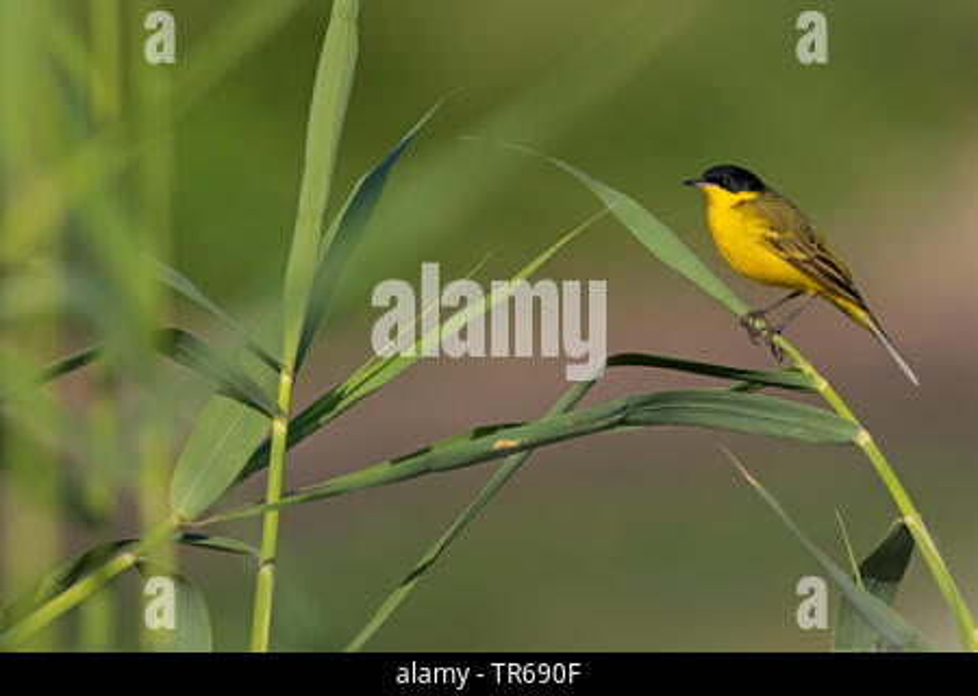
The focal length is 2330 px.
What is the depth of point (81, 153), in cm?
57.2
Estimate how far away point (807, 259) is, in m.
1.005
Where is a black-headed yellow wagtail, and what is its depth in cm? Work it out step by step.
Position in the image: (781, 251)
Edges: (703, 175), (916, 383)
Apparent span = √((916 − 703)² + (383 − 175)²) = 298 px
Actual span ≈ 13.3 cm
Distance = focal length × actual span ÷ apparent span = 2330 × 13.3 ÷ 298 = 104.0 cm
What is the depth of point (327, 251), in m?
0.659
